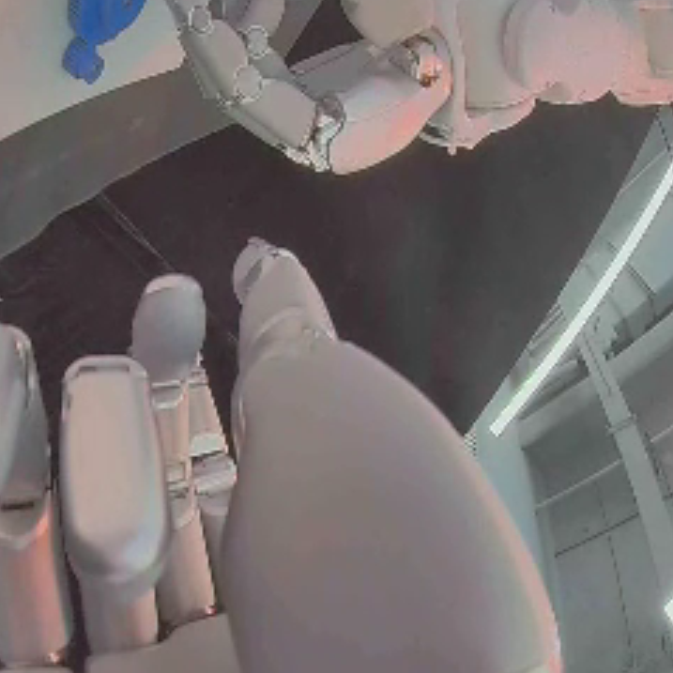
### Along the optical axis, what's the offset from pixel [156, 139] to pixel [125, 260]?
about 43.4 cm

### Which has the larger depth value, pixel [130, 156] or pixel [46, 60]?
pixel [130, 156]

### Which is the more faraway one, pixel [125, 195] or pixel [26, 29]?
pixel [125, 195]

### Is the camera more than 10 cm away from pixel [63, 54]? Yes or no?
yes

